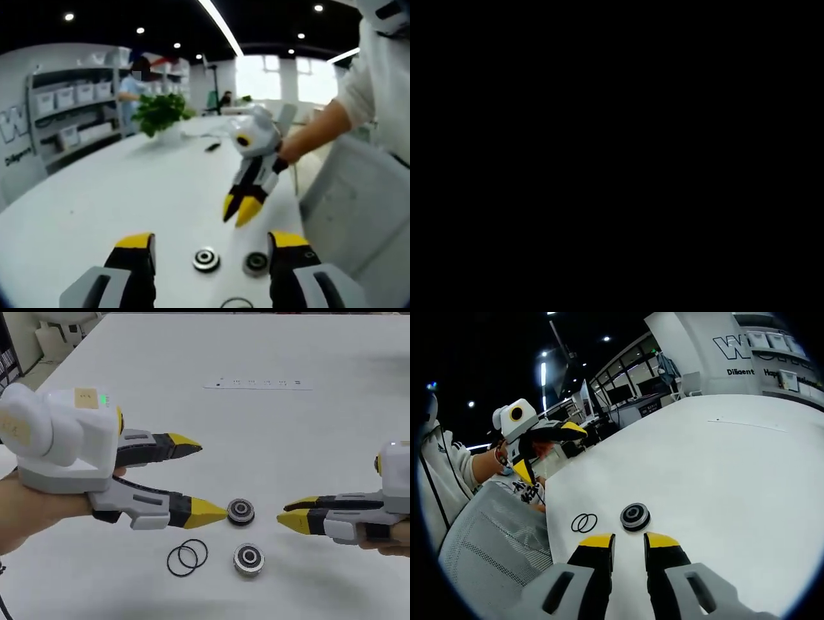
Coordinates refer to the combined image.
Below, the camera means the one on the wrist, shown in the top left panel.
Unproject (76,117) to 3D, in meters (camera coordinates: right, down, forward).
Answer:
(-2.151, -0.644, 1.932)

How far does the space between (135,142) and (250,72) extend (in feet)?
16.570

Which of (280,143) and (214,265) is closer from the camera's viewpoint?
(214,265)

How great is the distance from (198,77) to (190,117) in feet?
16.378

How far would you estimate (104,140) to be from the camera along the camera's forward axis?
250.5 cm

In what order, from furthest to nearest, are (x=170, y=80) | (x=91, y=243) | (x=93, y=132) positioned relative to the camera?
1. (x=170, y=80)
2. (x=93, y=132)
3. (x=91, y=243)

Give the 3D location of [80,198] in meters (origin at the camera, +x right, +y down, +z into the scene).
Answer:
(-0.429, 0.144, 0.398)

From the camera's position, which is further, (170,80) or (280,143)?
(170,80)

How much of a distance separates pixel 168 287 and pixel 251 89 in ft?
18.389

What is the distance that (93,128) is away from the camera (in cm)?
202.9

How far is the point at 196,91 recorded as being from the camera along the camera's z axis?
530.1 centimetres

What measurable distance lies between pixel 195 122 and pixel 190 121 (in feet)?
0.282

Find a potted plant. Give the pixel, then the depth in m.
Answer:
[161, 111], 0.777 m

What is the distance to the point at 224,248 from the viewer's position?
0.767ft

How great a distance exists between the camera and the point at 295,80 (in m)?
4.226

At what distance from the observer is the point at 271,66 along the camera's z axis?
4.417 metres

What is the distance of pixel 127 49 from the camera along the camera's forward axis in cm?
220.6

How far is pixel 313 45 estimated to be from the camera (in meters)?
3.003
